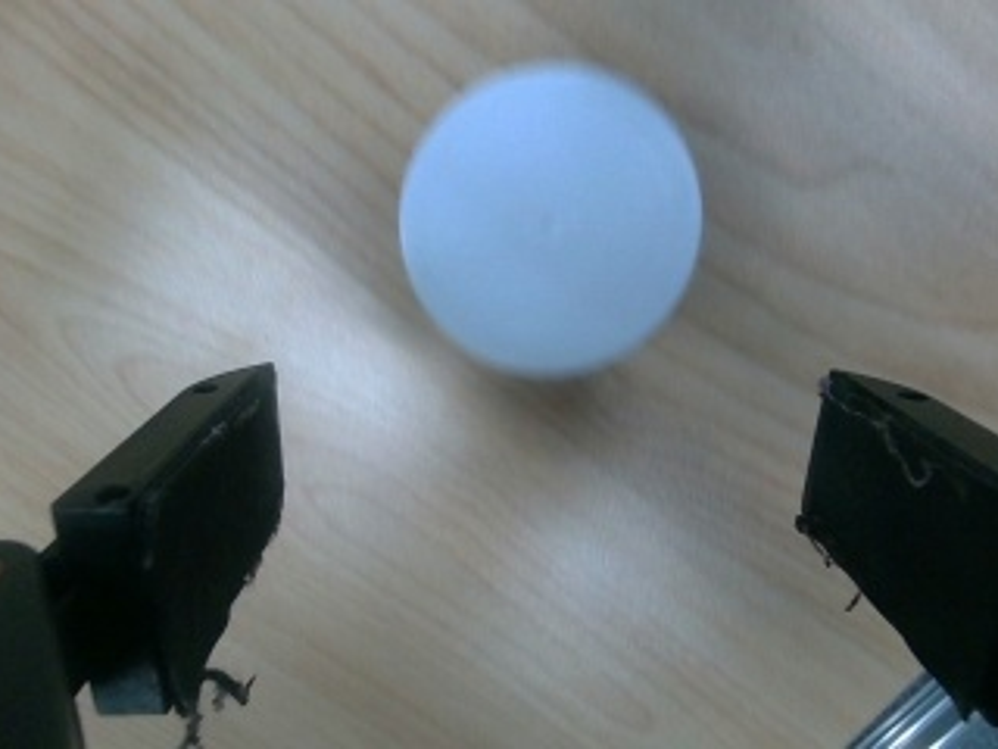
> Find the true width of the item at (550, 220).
about 4.0 cm
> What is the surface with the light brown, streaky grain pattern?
A wooden or wood-look surface
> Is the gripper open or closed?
Open
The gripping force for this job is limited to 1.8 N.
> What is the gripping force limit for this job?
The gripping force limit is 1.8 N.
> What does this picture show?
A round, pale bluish-white object sits on a wood-grain surface, with two black gripper fingers in the foreground.
